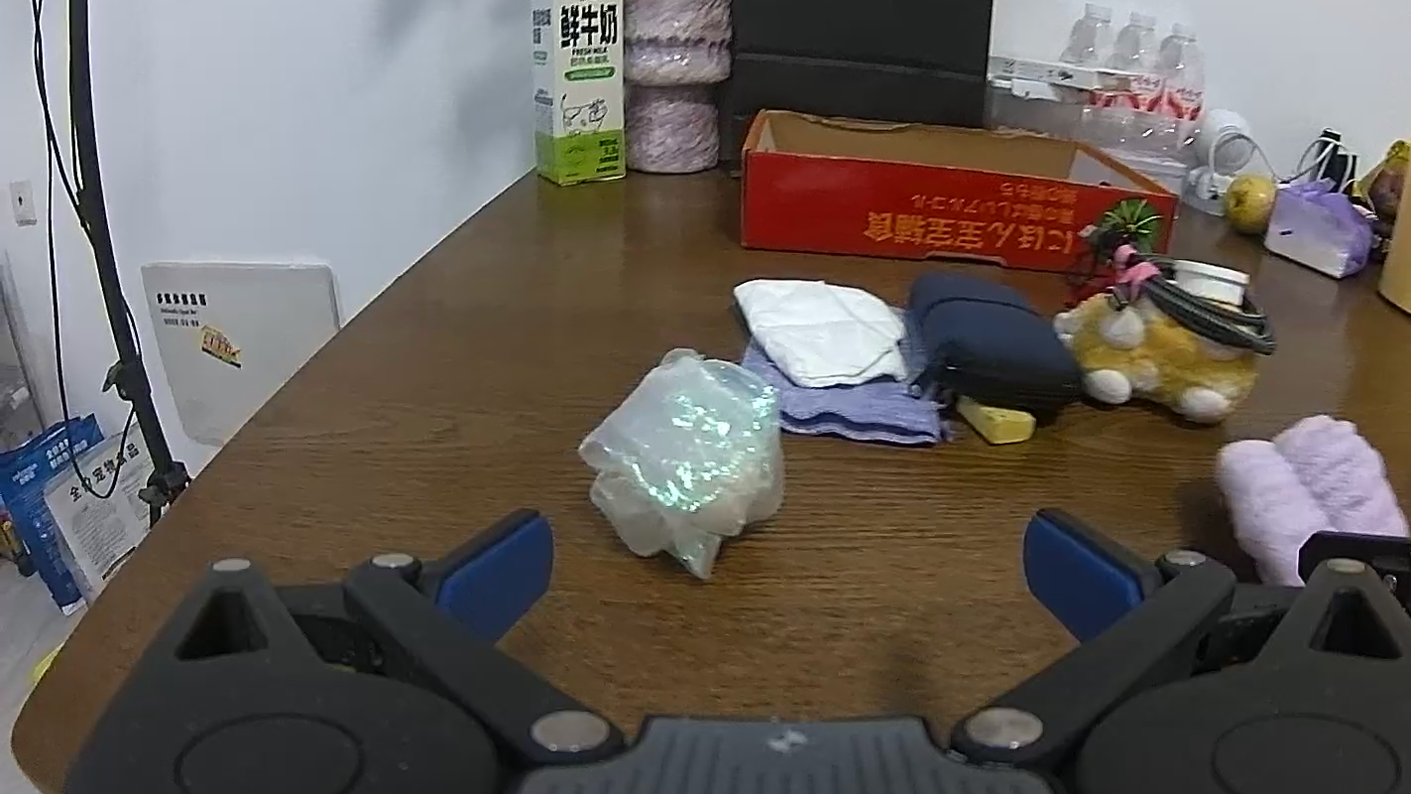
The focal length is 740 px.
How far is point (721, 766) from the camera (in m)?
0.06
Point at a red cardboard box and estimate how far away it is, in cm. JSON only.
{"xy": [823, 184], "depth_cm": 50.1}
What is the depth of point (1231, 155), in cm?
77.4
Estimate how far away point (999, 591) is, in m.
0.23
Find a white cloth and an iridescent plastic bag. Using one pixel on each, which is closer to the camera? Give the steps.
White cloth: at (829, 336), depth ≈ 35.9 cm
Iridescent plastic bag: at (685, 462), depth ≈ 20.7 cm
Depths: 20.7 < 35.9
Closer to the camera: iridescent plastic bag
